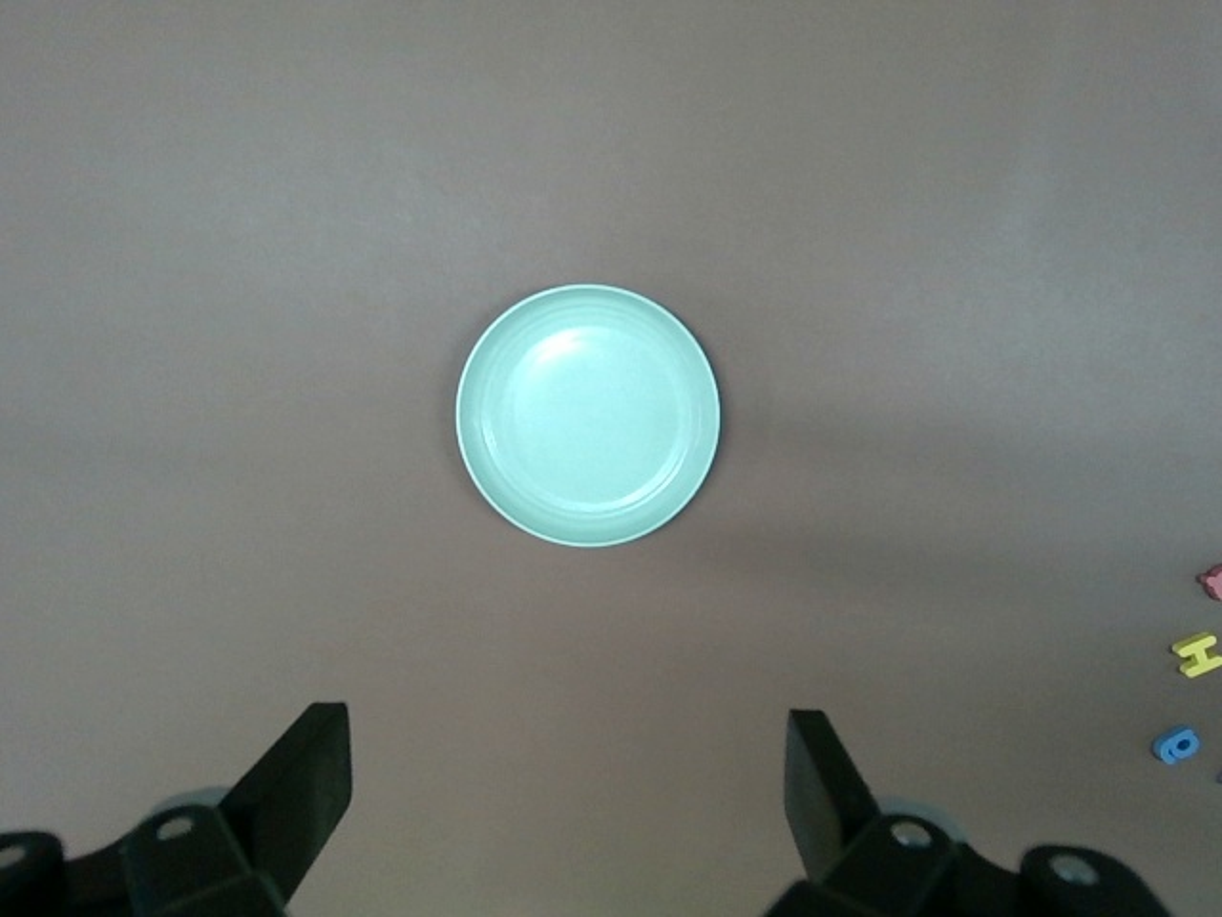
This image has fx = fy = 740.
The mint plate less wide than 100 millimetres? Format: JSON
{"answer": false}

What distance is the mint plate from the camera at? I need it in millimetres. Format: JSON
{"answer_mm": 580}

